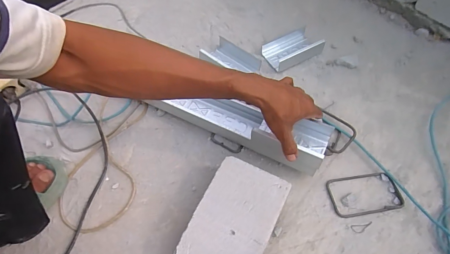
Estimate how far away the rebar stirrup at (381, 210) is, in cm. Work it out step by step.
Endpoints: (330, 201), (398, 189)
Actual size ~ 12.4 cm
Size in pixels = sqrt((398 - 330)**2 + (201 - 189)**2) = 69 px
Focal length ~ 280 px
Distance = focal length * actual size / size in pixels = 280 * 12.4 / 69 = 50.3 cm
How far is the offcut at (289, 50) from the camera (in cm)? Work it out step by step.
Endpoints: (269, 64), (324, 40)
Actual size ~ 14.6 cm
Size in pixels = sqrt((324 - 269)**2 + (64 - 40)**2) = 60 px
Distance = focal length * actual size / size in pixels = 280 * 14.6 / 60 = 68.1 cm
